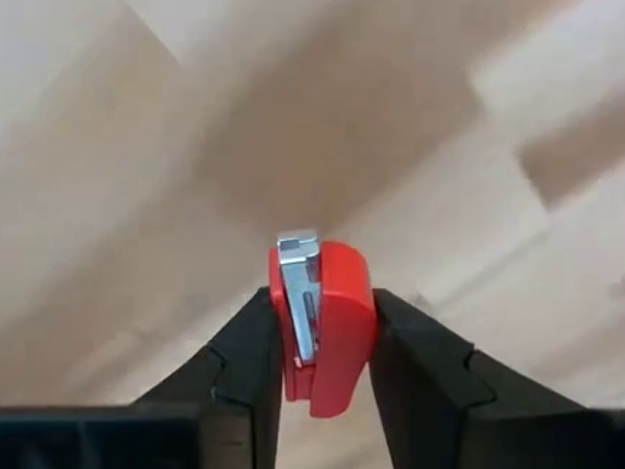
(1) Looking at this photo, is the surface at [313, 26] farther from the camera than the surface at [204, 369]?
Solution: yes
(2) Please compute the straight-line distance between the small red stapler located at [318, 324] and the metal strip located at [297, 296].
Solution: about 0.7 centimeters
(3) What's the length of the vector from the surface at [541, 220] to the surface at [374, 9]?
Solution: about 7.4 centimeters
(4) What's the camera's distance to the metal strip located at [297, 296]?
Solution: about 9.0 centimeters
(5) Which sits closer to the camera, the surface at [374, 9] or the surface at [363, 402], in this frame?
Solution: the surface at [374, 9]
